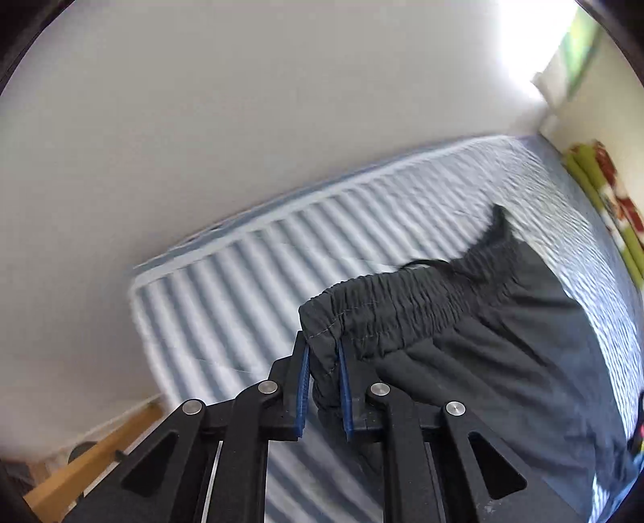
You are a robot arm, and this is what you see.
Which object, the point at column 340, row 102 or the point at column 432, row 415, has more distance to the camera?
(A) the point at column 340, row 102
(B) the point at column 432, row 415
A
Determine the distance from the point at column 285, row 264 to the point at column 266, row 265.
1.7 cm
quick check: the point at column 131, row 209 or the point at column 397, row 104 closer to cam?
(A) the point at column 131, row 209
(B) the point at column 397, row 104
A
